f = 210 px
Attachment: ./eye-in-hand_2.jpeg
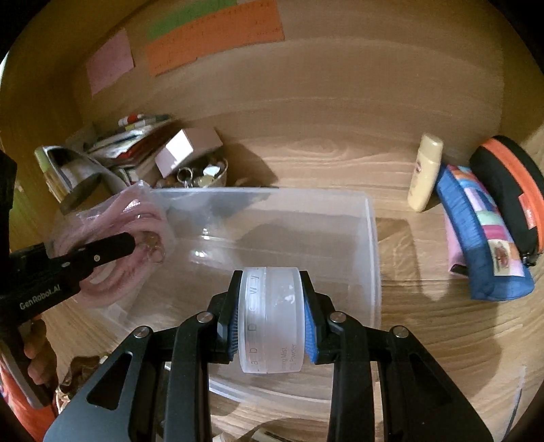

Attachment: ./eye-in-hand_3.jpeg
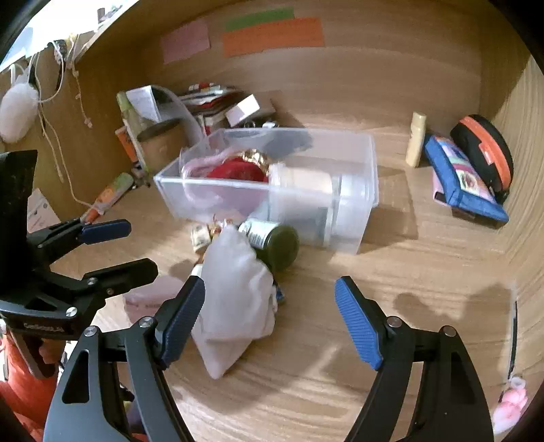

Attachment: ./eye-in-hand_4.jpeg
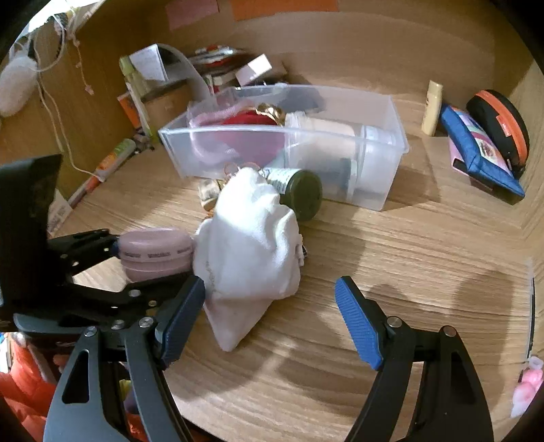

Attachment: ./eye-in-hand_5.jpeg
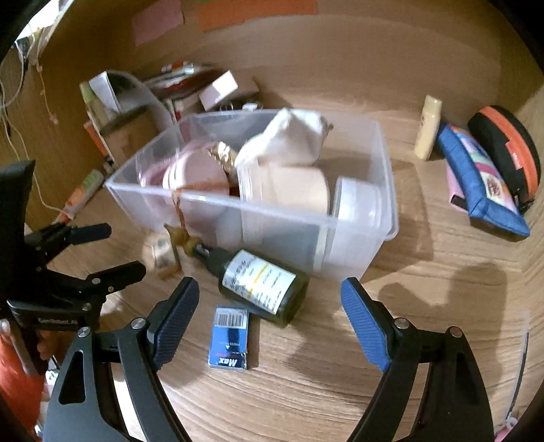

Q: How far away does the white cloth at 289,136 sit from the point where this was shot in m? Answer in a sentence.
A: The white cloth at 289,136 sits about 0.146 metres away.
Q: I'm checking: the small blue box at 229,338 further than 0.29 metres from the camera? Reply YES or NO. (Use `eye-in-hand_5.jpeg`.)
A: NO.
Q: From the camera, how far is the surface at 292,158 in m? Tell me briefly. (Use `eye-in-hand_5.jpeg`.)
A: Somewhere near 0.158 metres.
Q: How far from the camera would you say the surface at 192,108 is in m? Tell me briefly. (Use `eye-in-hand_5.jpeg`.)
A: 0.287 metres, roughly.
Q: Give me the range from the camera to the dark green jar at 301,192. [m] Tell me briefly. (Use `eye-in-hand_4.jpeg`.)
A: 0.156 metres or so.
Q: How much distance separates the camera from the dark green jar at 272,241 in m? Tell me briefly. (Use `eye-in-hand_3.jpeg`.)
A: Roughly 0.175 metres from the viewpoint.
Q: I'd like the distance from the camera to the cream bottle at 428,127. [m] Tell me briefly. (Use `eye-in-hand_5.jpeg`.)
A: Depth: 0.210 metres.
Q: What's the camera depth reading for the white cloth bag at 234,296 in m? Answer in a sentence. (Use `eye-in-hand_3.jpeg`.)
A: I'd estimate 0.131 metres.
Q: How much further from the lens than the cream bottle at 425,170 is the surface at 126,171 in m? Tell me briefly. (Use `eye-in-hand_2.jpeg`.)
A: 0.045 metres behind.
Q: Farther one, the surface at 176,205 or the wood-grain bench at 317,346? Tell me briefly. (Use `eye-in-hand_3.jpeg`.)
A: The surface at 176,205, I'd say.
